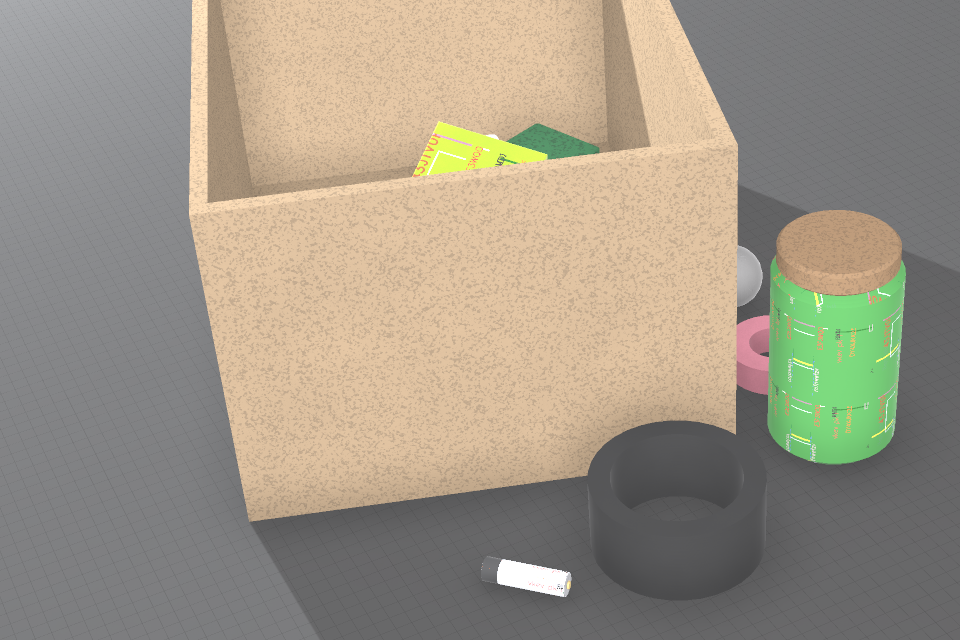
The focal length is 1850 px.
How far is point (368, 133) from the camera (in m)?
1.42
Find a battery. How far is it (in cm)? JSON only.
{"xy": [526, 576], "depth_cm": 104.5}
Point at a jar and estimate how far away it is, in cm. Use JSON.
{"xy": [835, 336], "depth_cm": 105.9}
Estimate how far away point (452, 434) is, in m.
1.10
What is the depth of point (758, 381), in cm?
117.8
